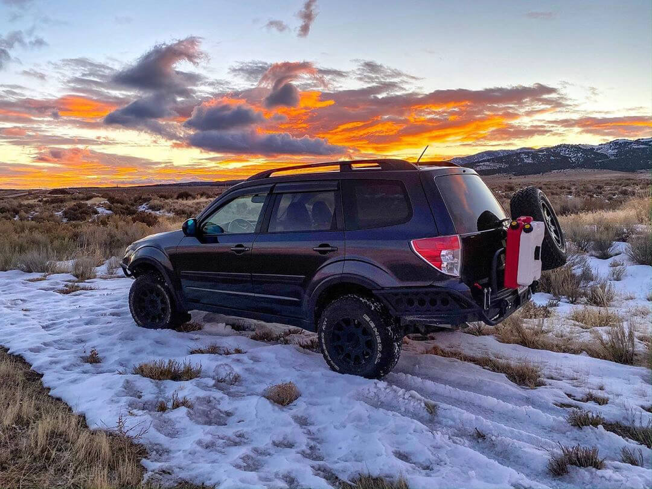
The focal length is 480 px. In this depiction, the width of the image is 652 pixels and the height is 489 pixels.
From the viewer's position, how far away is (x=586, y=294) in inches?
304

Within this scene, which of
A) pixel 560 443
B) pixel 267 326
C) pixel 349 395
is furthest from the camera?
pixel 267 326

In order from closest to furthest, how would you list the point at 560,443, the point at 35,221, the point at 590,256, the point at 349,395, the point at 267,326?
the point at 560,443
the point at 349,395
the point at 267,326
the point at 590,256
the point at 35,221

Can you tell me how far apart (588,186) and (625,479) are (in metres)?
39.3

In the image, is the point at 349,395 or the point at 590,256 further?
the point at 590,256

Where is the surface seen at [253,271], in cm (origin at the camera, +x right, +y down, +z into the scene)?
(-82, 31, 545)

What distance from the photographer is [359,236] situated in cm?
461

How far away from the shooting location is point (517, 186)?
4506 centimetres

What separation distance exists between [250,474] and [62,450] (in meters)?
1.42

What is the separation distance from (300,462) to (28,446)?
1989mm

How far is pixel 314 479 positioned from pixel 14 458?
6.92 ft

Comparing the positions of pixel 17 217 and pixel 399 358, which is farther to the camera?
pixel 17 217

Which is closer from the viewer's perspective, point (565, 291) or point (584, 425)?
point (584, 425)

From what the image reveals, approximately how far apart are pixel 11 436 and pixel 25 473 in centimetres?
65

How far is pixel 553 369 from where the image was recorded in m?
4.93

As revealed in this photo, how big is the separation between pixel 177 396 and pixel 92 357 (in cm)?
171

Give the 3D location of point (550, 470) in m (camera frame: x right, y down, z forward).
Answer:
(1.48, 1.49, 3.17)

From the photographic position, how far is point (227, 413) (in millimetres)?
4102

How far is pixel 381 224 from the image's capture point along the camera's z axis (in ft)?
14.9

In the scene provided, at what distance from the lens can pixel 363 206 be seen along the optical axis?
473 cm

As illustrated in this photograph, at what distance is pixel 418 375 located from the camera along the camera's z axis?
486cm

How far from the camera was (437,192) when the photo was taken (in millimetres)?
4324

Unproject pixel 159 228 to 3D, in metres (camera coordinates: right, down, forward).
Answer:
(-5.63, -0.54, 16.27)
